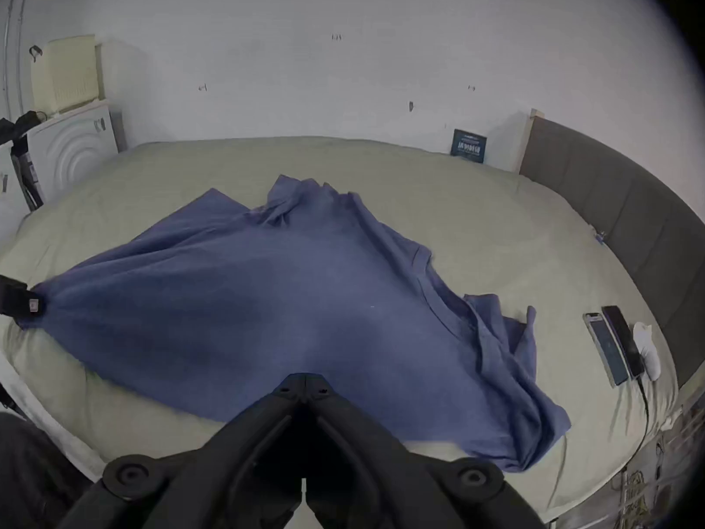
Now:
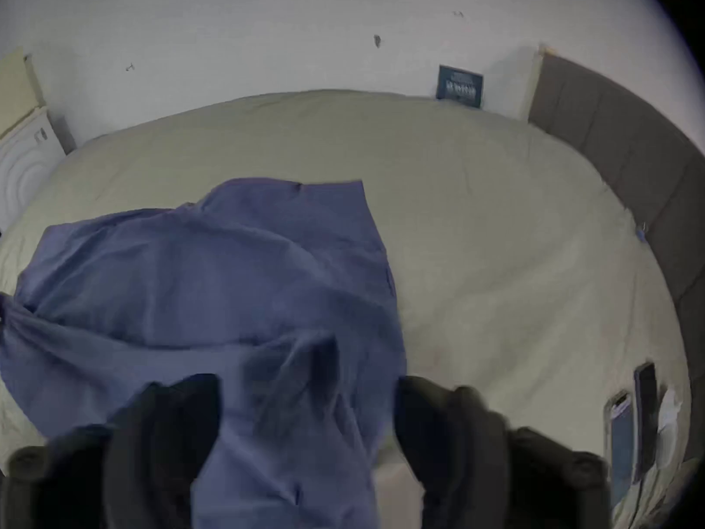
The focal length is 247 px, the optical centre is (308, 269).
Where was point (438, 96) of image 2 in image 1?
[452, 153]
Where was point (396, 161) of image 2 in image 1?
[435, 189]
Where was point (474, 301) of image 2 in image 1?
[491, 249]
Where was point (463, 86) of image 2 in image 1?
[471, 146]
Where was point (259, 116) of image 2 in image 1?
[329, 151]
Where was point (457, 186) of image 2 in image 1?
[472, 204]
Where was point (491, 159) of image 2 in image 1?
[491, 193]
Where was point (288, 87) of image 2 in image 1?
[337, 133]
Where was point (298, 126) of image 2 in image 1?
[364, 162]
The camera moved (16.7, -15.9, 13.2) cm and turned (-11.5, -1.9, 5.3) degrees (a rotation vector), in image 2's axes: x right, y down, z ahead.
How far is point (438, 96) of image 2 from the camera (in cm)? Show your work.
In image 1: (452, 153)
Lens distortion: too large to triangulate
Depth ≈ 65.6 cm
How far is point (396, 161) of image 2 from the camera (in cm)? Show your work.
In image 1: (435, 189)
Lens distortion: too large to triangulate
Depth ≈ 33.4 cm
